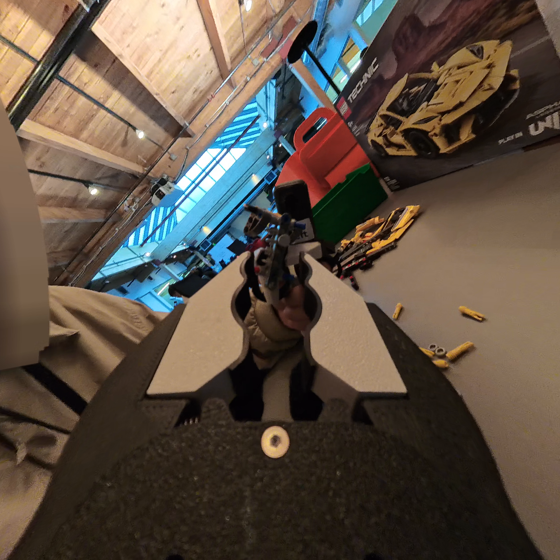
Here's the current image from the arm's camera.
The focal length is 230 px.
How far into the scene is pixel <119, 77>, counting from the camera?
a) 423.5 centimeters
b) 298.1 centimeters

b

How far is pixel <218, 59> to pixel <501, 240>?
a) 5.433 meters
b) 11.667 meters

a

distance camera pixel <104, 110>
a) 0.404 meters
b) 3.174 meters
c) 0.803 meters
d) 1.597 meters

b

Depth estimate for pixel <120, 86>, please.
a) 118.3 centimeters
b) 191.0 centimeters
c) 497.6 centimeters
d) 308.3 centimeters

d

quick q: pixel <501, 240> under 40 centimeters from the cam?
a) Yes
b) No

a

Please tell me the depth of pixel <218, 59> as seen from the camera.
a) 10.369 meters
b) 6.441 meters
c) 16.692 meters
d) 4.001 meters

d

